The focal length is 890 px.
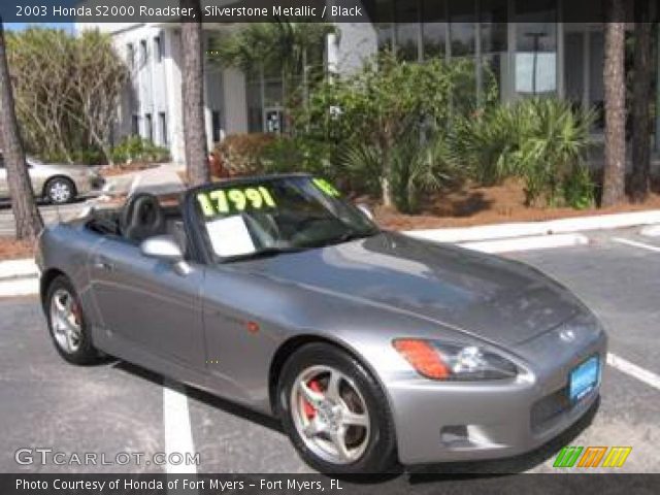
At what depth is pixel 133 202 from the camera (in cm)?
607

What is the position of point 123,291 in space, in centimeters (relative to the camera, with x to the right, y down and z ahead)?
(-127, 27, 546)

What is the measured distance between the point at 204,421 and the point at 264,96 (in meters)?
27.0

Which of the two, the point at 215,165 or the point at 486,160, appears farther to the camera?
the point at 215,165

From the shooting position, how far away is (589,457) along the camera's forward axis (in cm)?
432

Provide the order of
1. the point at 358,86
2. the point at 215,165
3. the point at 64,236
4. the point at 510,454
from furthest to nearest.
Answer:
the point at 215,165, the point at 358,86, the point at 64,236, the point at 510,454

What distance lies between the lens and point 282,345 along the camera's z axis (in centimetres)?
434

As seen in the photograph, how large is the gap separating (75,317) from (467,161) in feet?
33.4

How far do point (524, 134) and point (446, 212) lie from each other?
1.73 meters

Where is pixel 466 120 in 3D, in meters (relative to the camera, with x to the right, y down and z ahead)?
(2.39, -2.23, 15.53)

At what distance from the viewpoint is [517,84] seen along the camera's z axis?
18953 mm

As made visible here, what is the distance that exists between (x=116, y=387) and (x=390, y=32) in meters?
17.8

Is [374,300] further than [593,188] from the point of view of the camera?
No

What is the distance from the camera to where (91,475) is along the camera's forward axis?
14.5 ft

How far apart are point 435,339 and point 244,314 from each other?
1.06 meters

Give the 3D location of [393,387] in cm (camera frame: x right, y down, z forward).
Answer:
(28, 61, 388)

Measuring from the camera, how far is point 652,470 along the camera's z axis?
4.17m

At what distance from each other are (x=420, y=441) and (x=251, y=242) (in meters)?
1.70

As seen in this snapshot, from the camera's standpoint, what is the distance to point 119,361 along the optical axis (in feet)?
20.9

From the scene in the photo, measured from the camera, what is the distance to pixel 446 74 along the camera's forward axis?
42.5ft

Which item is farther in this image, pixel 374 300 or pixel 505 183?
pixel 505 183

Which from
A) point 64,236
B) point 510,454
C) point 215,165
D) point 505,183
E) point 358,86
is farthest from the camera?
point 215,165

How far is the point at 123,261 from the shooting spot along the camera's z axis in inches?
217
